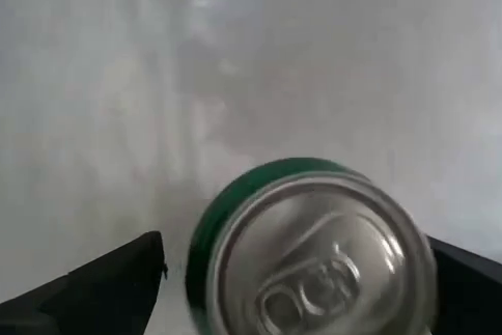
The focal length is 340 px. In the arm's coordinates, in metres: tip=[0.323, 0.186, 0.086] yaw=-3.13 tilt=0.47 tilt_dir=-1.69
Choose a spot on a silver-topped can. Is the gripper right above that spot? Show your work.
Silver-topped can: at (311, 283)
Spot straight below the gripper: (286, 244)
Gap right in the picture ≈ 0.003 m
Gap up in the picture ≈ -0.008 m
Picture right, in the arm's axes = (cos(yaw), sin(yaw)) = (cos(-3.13), sin(-3.13)) = (-1.000, -0.012)
Picture up, in the arm's axes = (-sin(yaw), cos(yaw)) = (0.012, -1.000)
Move = gap right · picture right + gap up · picture up = 0.003 · (-1.000, -0.012) + (-0.008) · (0.012, -1.000) = (-0.003, 0.008) m
Goal = tip + move = (0.323, 0.186) + (-0.003, 0.008) = (0.320, 0.194) m
Length of the move = √((-0.003)² + 0.008²) = 0.009 m
Lined up (within 0.02 m)? 0.009 < 0.02, so yes
